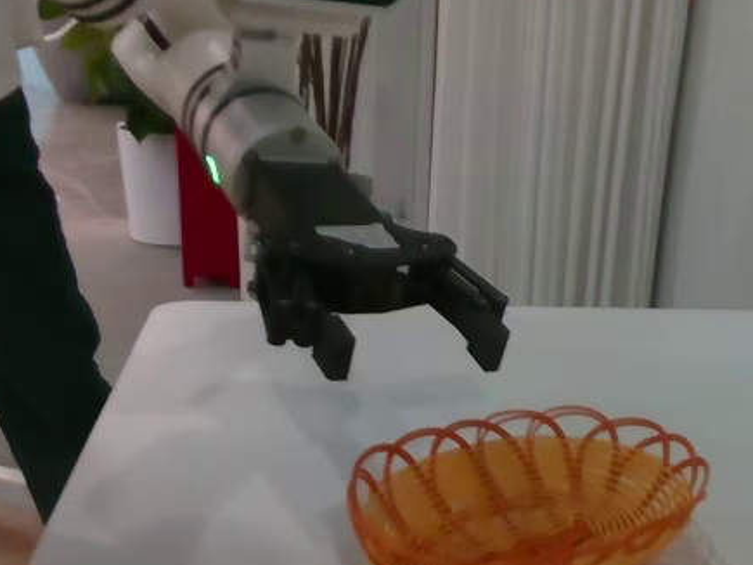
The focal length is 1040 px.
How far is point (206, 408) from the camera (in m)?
0.628
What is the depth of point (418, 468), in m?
0.510
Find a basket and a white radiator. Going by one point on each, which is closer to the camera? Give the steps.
Basket: pixel (509, 519), depth: about 51.2 cm
White radiator: pixel (554, 90), depth: about 150.7 cm
Depths: 51.2 < 150.7
Closer to the camera: basket
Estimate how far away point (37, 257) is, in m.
1.259
